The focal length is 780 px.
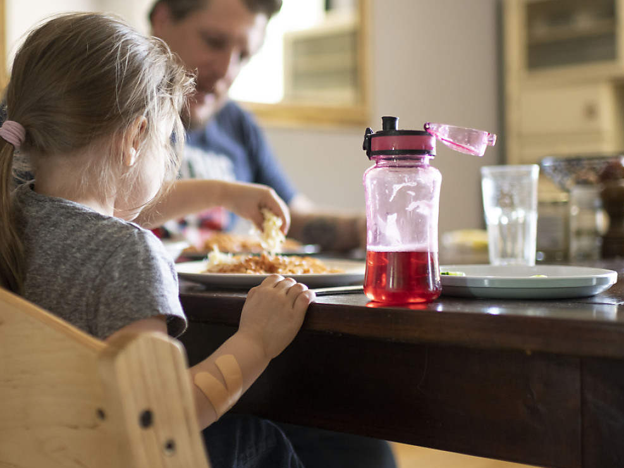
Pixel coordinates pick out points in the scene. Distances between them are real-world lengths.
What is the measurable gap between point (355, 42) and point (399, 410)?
2.74 m

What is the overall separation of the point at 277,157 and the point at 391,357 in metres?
2.30

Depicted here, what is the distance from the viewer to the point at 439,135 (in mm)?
801

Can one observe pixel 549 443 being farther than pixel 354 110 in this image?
No

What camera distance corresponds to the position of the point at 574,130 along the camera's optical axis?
388 cm

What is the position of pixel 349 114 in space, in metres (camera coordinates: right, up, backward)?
(0.16, 0.50, -3.28)

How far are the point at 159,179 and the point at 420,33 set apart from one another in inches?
116

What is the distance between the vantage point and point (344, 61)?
10.7 feet

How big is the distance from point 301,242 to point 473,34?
2.37 metres

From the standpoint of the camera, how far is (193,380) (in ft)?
2.44

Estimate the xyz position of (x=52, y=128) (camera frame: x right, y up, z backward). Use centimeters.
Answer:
(-29, 12, -85)

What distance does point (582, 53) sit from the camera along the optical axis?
3.88 m

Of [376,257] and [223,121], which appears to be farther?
[223,121]

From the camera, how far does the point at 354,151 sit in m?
3.36

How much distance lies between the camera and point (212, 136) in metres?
2.25

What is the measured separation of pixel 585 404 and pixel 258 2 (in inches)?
62.8

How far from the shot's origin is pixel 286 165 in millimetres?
3068

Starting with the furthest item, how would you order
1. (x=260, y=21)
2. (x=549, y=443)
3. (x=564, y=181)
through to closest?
(x=260, y=21), (x=564, y=181), (x=549, y=443)

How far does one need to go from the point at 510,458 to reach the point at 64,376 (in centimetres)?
39

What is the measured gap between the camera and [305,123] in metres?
3.11

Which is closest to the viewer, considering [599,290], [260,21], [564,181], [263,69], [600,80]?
[599,290]

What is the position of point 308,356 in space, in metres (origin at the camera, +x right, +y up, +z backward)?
(0.00, -0.13, -0.84)
